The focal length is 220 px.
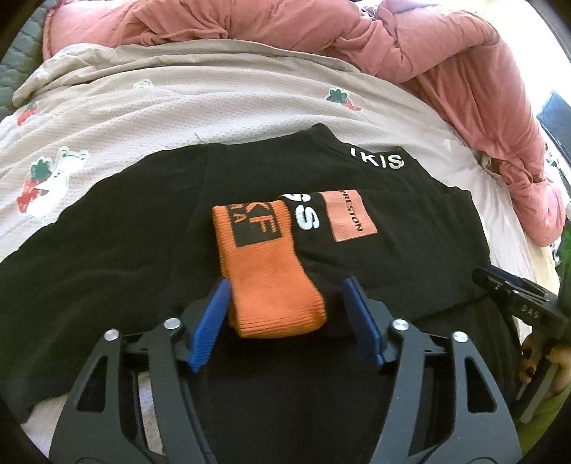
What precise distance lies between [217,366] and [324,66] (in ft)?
1.55

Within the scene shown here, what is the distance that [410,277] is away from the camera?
0.15 meters

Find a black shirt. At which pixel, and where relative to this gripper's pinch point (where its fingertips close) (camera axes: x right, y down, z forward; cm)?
(356, 250), offset (5.3, -1.8, 2.7)

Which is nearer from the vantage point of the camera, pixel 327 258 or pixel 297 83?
pixel 327 258

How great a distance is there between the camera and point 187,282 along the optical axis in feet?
0.36

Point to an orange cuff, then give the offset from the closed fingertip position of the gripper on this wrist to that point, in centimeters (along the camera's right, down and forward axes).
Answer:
(264,264), offset (-1.2, -1.3, 0.0)

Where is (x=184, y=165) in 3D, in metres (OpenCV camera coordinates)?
(-0.079, -0.049, 0.154)

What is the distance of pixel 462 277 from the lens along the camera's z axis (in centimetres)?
16.8

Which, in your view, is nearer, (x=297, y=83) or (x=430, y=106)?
(x=297, y=83)

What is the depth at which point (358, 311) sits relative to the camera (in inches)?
3.50

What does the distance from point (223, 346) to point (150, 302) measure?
4.4 cm

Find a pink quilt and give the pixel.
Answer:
(446, 54)

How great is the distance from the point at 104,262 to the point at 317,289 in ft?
0.43

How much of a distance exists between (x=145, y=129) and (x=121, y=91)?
0.14 metres

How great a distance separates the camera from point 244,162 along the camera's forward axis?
0.17 metres

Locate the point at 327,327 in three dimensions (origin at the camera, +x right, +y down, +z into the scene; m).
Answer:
(0.025, 0.058, 0.117)

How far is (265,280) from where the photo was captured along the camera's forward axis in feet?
0.41

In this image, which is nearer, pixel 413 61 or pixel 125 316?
pixel 125 316

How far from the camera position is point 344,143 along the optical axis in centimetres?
23.3

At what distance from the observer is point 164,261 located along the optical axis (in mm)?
112
